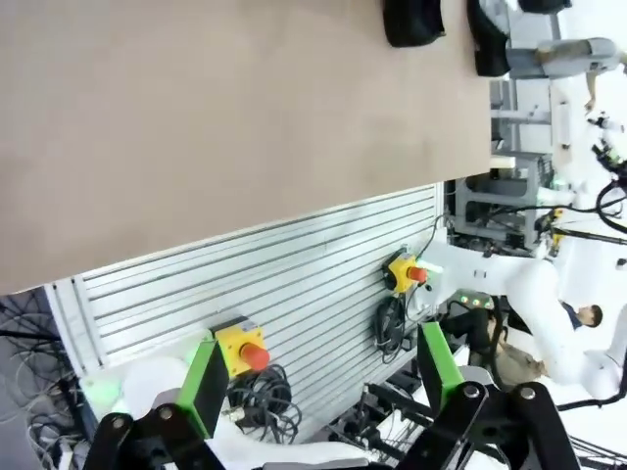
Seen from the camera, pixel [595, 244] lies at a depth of 242.6 cm.
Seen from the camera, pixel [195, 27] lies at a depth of 33.7 cm.
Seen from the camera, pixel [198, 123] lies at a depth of 37.0 cm.
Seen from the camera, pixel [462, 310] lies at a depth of 294.0 cm.
